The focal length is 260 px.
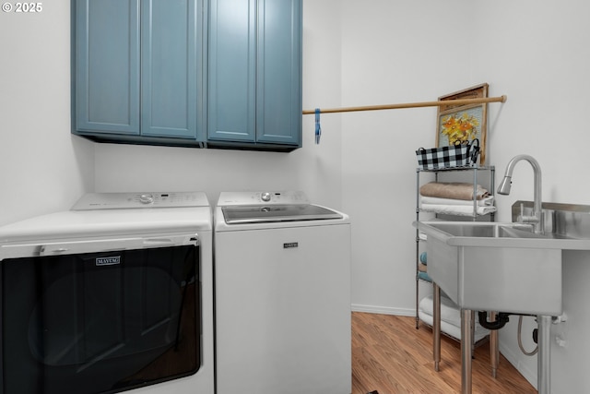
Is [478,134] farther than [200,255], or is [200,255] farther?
[478,134]

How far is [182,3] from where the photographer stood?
1594 mm

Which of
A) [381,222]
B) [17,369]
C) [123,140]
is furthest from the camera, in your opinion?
[381,222]

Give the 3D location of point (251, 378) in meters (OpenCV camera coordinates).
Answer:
(-0.21, 0.88, 1.26)

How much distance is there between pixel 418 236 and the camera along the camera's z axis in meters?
2.06

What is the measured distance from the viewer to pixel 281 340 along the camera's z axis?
51.2 inches

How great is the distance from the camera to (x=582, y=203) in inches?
46.4

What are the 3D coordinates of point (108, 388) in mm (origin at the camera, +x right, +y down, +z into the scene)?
(-774, 791, 1077)

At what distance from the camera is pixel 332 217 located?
1.40 m

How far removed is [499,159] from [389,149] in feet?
2.54

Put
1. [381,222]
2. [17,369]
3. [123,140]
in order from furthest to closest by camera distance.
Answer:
[381,222] > [123,140] > [17,369]

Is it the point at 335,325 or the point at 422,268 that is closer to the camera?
the point at 335,325

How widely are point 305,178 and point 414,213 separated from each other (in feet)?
3.26

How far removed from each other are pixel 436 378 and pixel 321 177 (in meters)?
1.58

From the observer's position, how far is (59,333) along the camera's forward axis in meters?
1.02

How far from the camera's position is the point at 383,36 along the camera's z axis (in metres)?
2.27

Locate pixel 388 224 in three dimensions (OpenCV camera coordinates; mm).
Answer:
(830, 245, 2307)

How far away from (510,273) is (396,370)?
0.98m

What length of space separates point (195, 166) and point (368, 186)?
1.46 meters

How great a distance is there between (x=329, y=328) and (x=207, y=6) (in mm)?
2040

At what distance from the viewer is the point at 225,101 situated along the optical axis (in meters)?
1.71

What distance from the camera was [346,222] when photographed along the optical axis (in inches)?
55.2

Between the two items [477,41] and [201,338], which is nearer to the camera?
[201,338]
